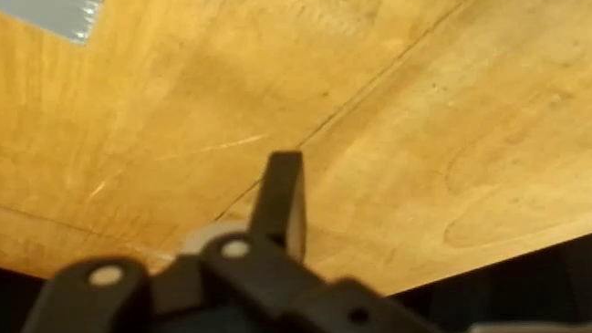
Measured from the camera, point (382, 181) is 32.0 cm away.
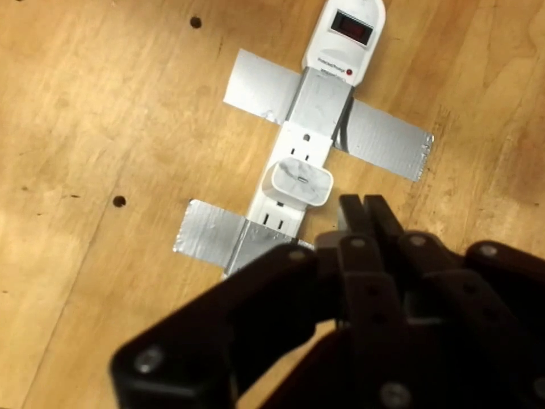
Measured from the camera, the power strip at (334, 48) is 33.0 cm away.
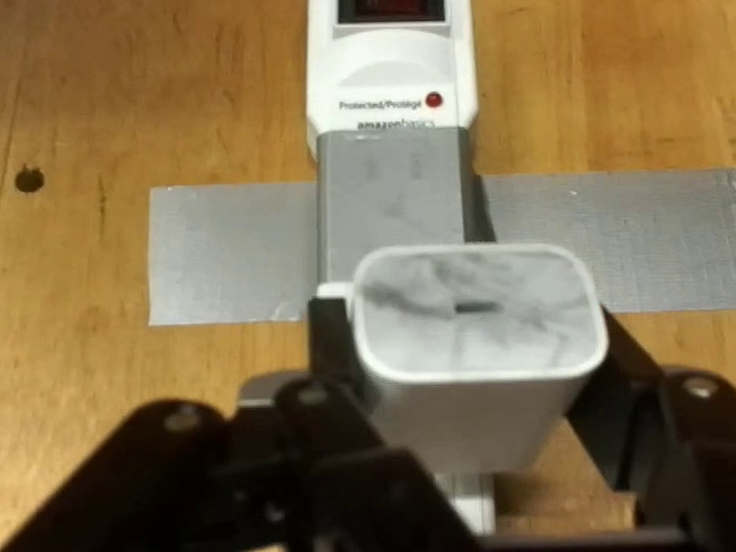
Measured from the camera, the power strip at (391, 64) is 24.1 cm away.
